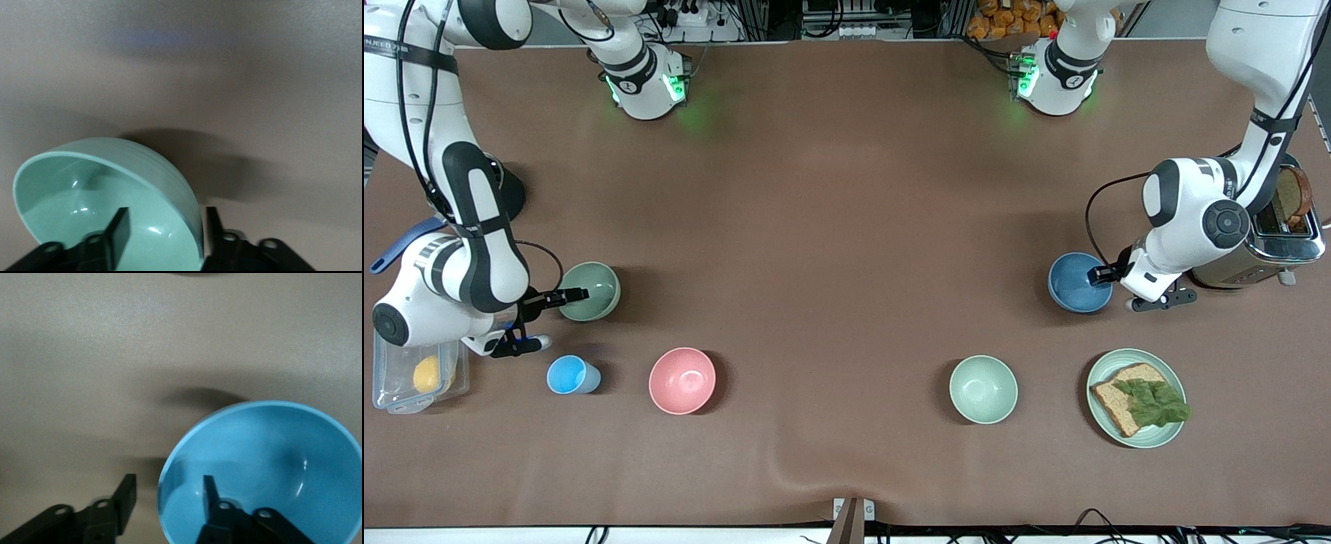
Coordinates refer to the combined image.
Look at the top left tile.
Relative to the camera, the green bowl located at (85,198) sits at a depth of 0.197 m.
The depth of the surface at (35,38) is 0.149 m.
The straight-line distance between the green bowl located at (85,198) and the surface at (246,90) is 0.165 m.
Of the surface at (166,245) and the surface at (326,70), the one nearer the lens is the surface at (326,70).
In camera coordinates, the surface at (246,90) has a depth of 0.129 m.
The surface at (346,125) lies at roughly 0.122 m from the camera.
